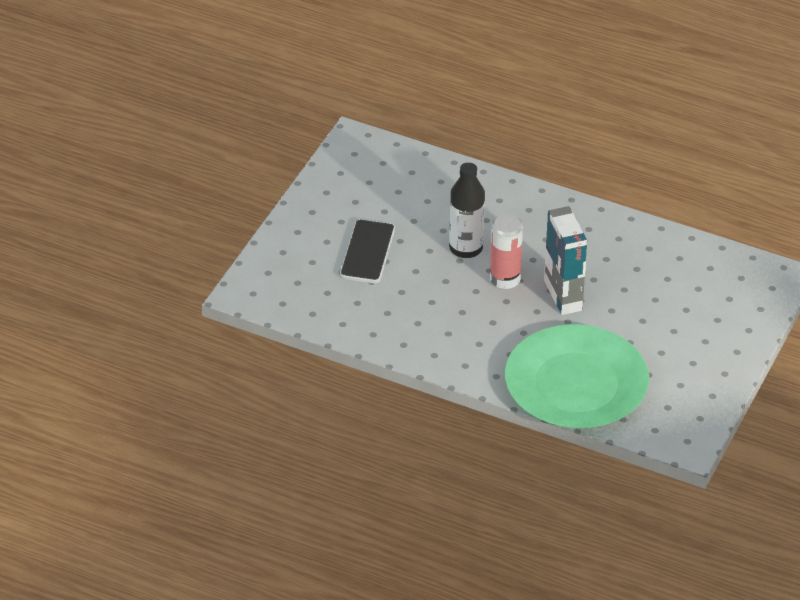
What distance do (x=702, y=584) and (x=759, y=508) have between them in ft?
0.731

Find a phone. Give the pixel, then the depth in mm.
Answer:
(367, 251), 5418 mm

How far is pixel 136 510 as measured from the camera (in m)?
5.816

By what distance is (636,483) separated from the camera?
5.875m

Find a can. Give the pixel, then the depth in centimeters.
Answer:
[506, 251], 529.7 centimeters

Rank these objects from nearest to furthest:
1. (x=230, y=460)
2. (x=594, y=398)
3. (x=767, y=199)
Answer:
(x=594, y=398) → (x=230, y=460) → (x=767, y=199)

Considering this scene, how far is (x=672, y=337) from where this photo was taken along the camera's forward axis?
5.284 meters

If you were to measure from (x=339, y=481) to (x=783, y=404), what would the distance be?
34.82 inches

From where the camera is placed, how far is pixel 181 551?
5.744 metres

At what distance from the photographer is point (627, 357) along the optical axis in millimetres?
5229

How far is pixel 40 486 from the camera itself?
585.7 cm

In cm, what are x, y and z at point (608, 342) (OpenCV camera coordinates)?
(35.3, 7.2, 525.4)

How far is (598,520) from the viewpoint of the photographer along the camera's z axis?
228.63 inches

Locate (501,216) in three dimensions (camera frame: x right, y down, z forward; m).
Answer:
(0.173, -0.143, 5.300)

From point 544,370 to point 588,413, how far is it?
12.3 centimetres

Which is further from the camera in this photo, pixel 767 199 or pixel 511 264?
pixel 767 199

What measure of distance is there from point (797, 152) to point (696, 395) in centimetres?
148.5

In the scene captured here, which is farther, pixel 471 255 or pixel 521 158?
pixel 521 158

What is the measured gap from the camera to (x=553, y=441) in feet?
19.523
